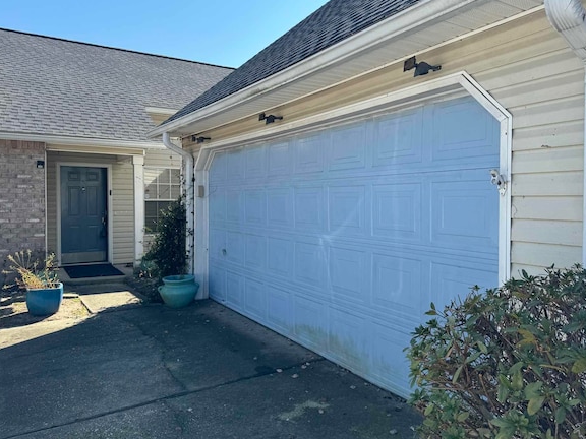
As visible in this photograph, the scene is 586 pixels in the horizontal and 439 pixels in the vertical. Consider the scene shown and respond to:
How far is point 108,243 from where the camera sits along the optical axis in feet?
35.7

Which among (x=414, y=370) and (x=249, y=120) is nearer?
(x=414, y=370)

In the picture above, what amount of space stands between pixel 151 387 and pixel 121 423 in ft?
2.24

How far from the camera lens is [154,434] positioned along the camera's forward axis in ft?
11.5

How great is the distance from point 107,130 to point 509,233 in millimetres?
8746

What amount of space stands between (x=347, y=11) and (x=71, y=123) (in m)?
6.75

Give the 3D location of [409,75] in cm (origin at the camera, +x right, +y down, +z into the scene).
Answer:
(98, -121, 380)

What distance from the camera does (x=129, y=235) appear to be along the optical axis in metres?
10.9

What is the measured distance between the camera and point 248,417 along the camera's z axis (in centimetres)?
377

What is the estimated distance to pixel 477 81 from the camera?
322 centimetres

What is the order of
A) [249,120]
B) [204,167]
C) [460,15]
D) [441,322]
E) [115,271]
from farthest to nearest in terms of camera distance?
1. [115,271]
2. [204,167]
3. [249,120]
4. [441,322]
5. [460,15]

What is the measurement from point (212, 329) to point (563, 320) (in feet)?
16.5

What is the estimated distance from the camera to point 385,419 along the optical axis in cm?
369

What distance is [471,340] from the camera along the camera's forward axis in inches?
76.1

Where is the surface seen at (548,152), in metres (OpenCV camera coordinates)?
(1.57, -0.41, 2.77)

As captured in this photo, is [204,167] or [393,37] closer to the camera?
[393,37]

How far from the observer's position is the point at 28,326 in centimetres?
647

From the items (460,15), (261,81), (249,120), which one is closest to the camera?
(460,15)

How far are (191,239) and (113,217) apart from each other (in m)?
3.55

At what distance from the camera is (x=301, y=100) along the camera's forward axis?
17.2 ft

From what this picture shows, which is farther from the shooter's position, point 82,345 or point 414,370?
point 82,345

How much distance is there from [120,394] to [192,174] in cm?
449

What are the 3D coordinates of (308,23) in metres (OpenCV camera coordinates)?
(0.22, -2.68, 6.22)
